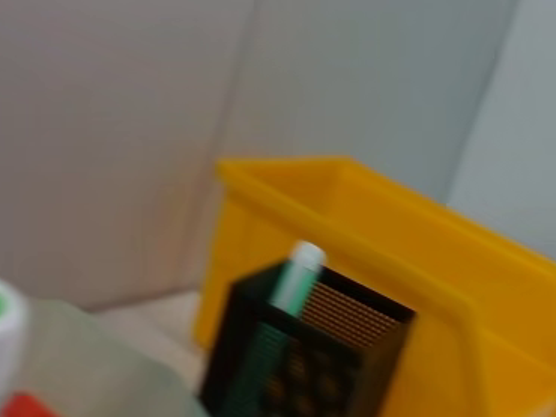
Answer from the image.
**Distance of the spot at (63,386) from the lens?**
44.3 cm

**Answer this for the image: the spot at (105,164) closer to the camera than the spot at (319,29)? Reply YES or NO.**
YES

**Could you estimate how far the spot at (260,151) is from the camera?**
66.5 cm

**Can you measure the spot at (260,151) to the spot at (62,365)?**
26.3 cm

**Say which is more distant from the camera: the spot at (62,365) or the spot at (498,357).**
the spot at (498,357)

**Depth reading at the spot at (311,405)?**
40.3 cm

